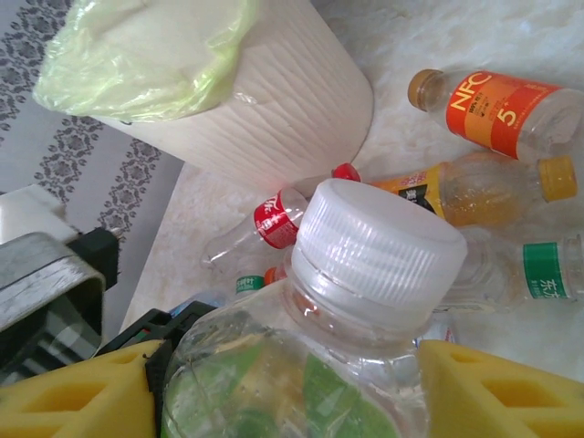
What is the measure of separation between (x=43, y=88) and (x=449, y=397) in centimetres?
35.0

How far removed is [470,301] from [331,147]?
0.226 meters

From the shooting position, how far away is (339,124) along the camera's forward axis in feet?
1.320

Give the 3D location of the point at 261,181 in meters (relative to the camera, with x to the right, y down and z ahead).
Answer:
(-0.036, -0.049, 0.427)

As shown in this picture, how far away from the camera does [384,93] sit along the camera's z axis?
44.6 cm

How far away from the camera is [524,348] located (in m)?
0.251

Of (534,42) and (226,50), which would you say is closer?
(226,50)

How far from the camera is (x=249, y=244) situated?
17.24 inches

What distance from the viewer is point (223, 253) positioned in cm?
46.3

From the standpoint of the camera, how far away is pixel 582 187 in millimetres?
264

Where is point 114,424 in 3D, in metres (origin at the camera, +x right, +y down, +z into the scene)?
(-0.034, 0.038, 0.067)

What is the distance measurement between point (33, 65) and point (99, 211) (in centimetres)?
29.6

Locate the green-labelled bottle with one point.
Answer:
(374, 265)

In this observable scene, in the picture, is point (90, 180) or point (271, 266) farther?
point (90, 180)

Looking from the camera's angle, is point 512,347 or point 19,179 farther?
point 19,179

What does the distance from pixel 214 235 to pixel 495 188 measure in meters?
0.437

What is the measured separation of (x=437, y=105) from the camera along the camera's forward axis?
0.345 m

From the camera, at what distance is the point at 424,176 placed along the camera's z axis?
290 mm
